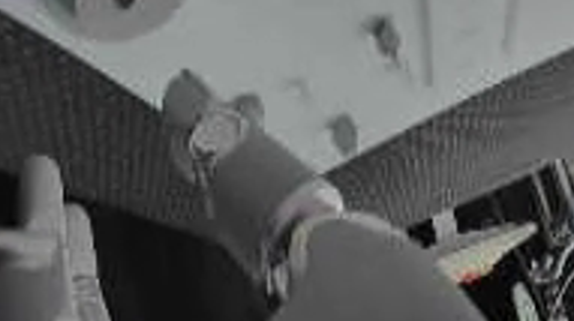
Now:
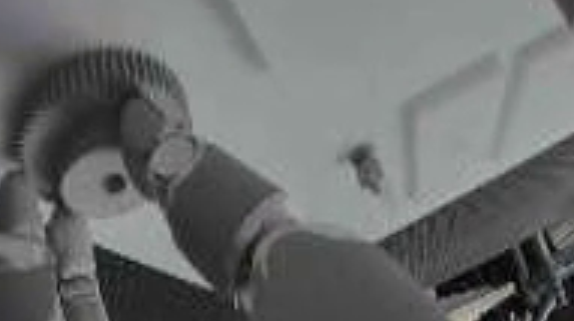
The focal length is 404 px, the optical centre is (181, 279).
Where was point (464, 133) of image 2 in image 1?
[475, 17]
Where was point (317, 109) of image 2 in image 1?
out of view
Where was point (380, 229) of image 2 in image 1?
[401, 117]
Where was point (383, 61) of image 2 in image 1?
out of view
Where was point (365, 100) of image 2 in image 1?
out of view
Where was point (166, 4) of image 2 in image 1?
out of view
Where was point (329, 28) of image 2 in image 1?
out of view
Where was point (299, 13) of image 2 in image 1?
out of view
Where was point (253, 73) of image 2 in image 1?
out of view
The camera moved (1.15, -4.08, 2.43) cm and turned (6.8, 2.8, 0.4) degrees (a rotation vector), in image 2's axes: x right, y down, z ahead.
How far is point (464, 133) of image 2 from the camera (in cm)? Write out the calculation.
In image 1: (475, 17)
Lens distortion: too large to triangulate
Depth ≈ 18.8 cm
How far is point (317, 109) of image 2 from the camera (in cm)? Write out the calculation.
In image 1: out of view, so can't triangulate
Depth ≈ 15.6 cm
